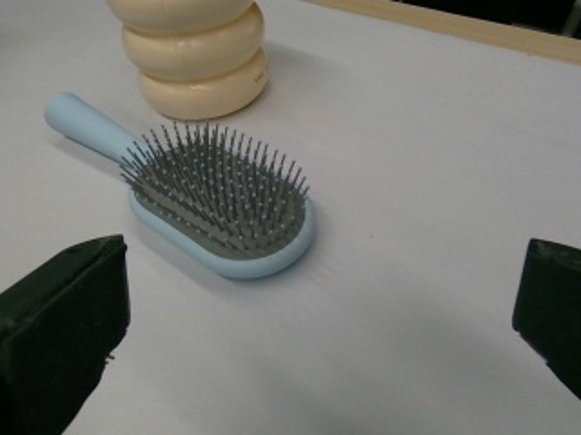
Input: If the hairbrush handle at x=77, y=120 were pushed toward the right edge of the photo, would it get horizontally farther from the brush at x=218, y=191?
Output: No.
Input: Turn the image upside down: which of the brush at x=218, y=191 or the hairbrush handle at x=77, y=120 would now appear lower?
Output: The hairbrush handle.
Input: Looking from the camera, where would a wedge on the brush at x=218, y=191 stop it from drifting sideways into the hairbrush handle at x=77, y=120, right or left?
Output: Left.
